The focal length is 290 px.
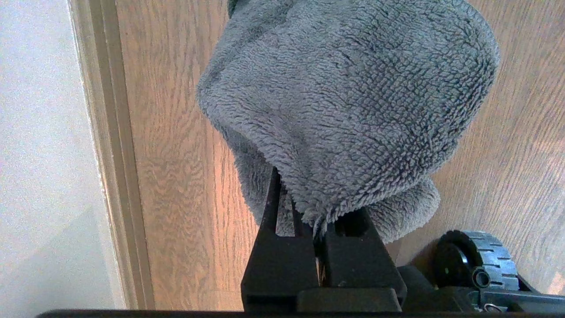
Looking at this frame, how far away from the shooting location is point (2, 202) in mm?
316

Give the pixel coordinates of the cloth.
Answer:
[348,102]

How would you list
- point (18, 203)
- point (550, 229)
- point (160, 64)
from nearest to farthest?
point (18, 203)
point (160, 64)
point (550, 229)

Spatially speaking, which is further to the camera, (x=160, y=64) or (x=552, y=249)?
(x=552, y=249)

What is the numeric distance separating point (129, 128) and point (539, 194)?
737 mm

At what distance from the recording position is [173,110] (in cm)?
46.7

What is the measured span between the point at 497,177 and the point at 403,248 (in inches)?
8.51

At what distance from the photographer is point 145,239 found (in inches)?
23.05

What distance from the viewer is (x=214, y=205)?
0.548m

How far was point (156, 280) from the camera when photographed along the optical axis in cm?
63.9

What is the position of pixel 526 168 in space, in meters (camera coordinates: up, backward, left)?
(-0.009, -0.498, -0.428)

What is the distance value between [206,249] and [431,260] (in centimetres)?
46.7

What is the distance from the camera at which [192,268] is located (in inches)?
24.50

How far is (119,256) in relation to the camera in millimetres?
528

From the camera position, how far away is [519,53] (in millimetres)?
422

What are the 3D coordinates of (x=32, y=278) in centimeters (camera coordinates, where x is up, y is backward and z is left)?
(-15.2, -37.4, 32.9)

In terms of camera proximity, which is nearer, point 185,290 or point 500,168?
point 500,168

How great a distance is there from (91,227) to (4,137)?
0.648ft
